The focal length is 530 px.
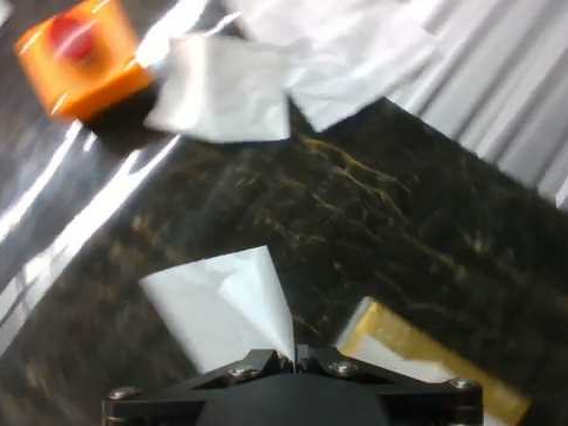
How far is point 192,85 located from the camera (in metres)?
0.480

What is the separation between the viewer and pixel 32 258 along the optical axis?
1.568 ft

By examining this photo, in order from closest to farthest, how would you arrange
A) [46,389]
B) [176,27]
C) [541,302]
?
1. [541,302]
2. [46,389]
3. [176,27]

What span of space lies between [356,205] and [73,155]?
0.256m

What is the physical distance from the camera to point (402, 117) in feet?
1.501

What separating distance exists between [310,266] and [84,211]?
0.205 metres

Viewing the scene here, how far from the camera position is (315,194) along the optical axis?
1.495 feet

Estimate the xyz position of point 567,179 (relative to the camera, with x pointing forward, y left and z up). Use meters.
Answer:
(0.433, -0.233, 0.028)

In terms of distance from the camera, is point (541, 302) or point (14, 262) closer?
point (541, 302)

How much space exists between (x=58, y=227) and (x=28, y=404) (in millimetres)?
150

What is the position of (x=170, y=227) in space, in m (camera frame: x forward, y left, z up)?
(0.467, 0.098, -0.013)

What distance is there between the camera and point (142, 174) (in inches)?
18.73

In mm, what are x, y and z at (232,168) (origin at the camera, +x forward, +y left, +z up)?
(468, 45, 39)

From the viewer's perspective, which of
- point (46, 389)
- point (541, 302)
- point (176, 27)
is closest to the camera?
point (541, 302)

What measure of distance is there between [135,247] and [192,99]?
13.9 centimetres

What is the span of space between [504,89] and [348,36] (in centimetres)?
14.3

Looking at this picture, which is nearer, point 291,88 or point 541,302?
point 541,302

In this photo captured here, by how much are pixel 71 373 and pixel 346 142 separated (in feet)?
0.996

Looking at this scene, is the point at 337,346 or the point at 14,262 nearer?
the point at 337,346

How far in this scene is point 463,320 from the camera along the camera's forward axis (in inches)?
16.77

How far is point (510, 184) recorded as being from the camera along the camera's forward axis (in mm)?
438

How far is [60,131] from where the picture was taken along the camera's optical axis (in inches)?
19.36

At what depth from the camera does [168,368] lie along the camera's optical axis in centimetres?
45.1
